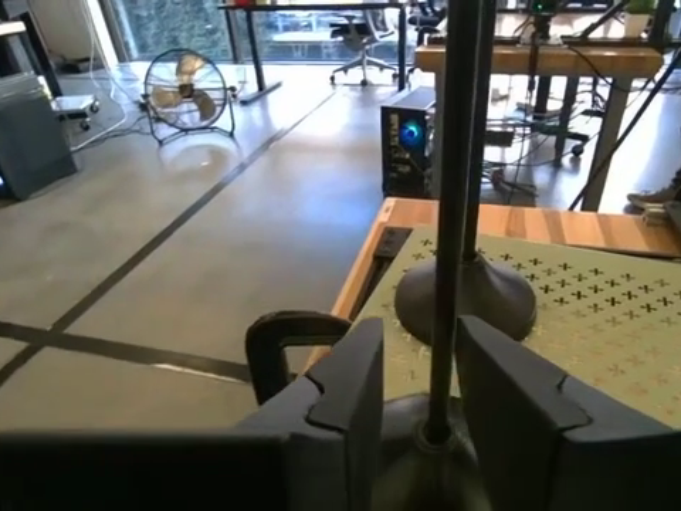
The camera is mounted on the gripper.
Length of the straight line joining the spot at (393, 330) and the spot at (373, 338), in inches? It comes to 4.8 in.
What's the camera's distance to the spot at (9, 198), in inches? I'd say 113.5 in.
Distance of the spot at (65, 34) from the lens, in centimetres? Estimated at 457.5 cm.
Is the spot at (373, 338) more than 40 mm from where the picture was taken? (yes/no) Yes.
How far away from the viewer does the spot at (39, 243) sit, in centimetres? The camera is 240.6 cm from the spot at (39, 243).
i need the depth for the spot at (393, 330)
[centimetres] Depth: 21.0 cm.
